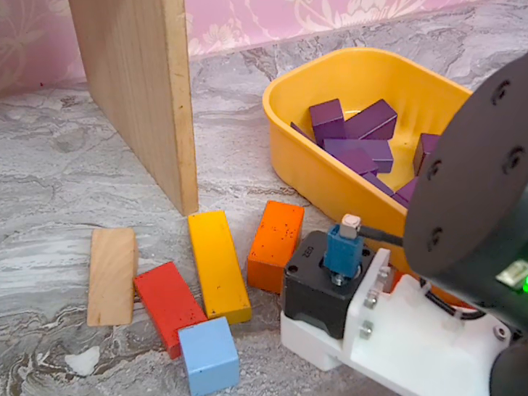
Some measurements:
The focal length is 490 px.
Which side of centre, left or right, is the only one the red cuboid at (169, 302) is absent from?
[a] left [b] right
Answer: b
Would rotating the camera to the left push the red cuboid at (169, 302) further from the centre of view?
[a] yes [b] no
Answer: b
